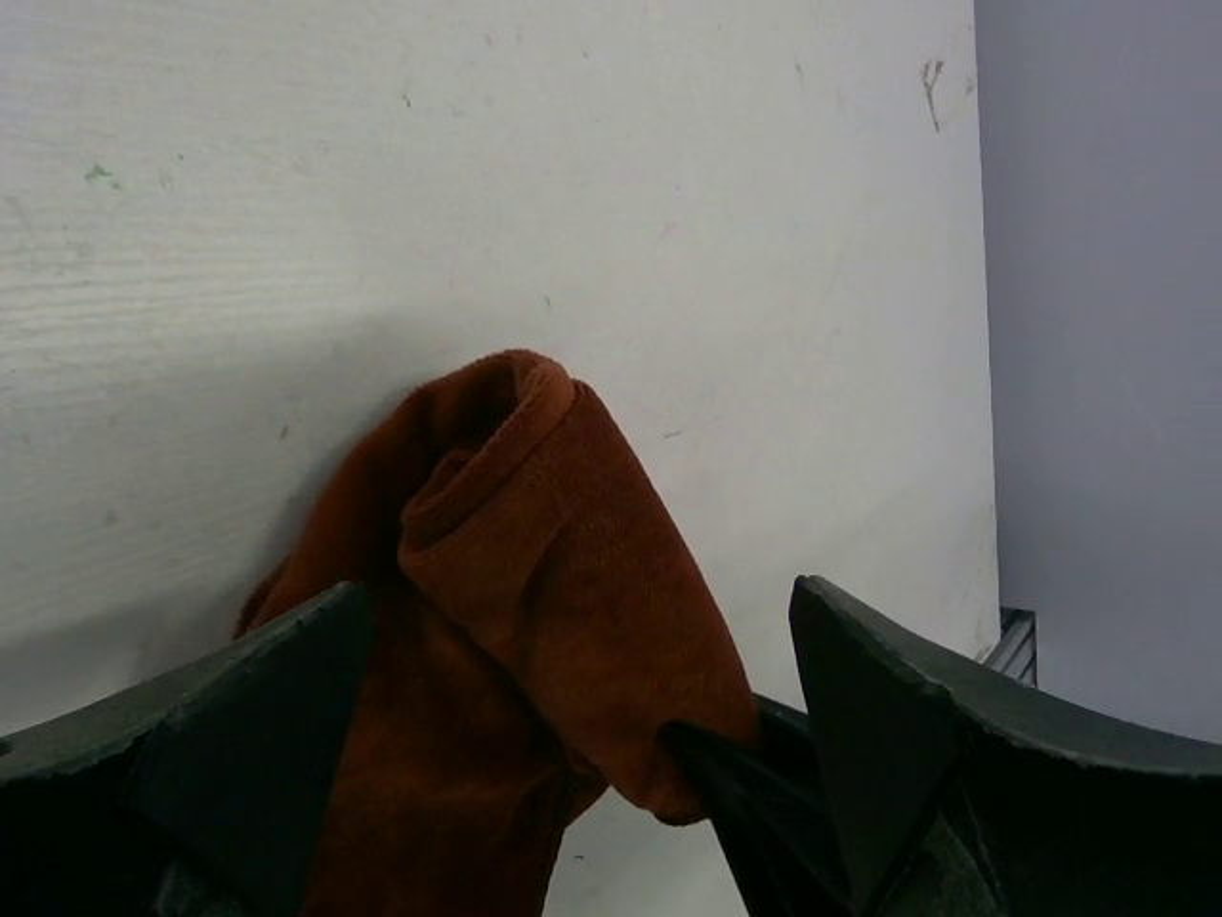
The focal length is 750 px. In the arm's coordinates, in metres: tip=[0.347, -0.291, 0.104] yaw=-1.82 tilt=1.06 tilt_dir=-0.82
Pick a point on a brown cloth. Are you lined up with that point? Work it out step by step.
Brown cloth: pixel (548, 625)
Where the gripper would land if it went straight down: (428, 556)
Error right in the image ≈ 0.032 m
Error up in the image ≈ -0.021 m
Image right, in the arm's axes = (cos(yaw), sin(yaw)) = (cos(-1.82), sin(-1.82)) = (-0.247, -0.969)
Image up, in the arm's axes = (-sin(yaw), cos(yaw)) = (0.969, -0.247)
Move = error right × image right + error up × image up = 0.032 × (-0.247, -0.969) + (-0.021) × (0.969, -0.247) = (-0.028, -0.026) m
Goal = tip + move = (0.347, -0.291) + (-0.028, -0.026) = (0.319, -0.317) m
Distance to move = √((-0.028)² + (-0.026)²) = 0.038 m
Lined up (within 0.02 m)? 0.038 ≥ 0.02, so no
